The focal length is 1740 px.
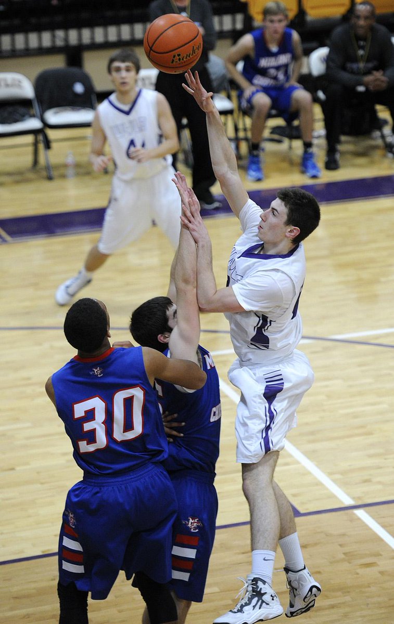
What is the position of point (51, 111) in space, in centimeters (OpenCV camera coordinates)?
(-189, -260, 2262)

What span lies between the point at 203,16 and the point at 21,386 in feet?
26.3

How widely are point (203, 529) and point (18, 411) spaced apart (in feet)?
16.2

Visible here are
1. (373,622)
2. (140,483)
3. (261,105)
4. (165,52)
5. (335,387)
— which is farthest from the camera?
(261,105)

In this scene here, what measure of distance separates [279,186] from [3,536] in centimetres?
1186

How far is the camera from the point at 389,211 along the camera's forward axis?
18766 millimetres

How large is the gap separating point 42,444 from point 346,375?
2451 mm

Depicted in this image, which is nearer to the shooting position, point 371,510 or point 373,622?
point 373,622

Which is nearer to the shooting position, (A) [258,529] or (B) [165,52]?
(A) [258,529]

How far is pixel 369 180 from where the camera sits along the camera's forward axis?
21094 mm

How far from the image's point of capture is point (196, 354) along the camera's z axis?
21.6 ft

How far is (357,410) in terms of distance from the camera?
10930 mm

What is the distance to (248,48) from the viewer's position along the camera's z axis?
20906 mm

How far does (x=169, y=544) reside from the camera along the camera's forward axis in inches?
247

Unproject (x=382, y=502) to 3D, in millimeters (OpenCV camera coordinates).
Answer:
(957, 983, 9016)

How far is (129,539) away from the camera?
628 cm

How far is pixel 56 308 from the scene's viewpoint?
47.7 feet

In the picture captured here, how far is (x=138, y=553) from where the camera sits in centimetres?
617

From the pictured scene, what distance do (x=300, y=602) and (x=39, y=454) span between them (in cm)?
346

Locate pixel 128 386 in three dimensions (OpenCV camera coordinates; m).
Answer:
(-0.24, 0.26, 6.10)

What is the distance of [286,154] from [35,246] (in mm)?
6827

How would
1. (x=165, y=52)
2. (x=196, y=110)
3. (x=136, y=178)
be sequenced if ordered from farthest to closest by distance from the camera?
(x=196, y=110), (x=136, y=178), (x=165, y=52)

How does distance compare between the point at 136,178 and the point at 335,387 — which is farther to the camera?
the point at 136,178
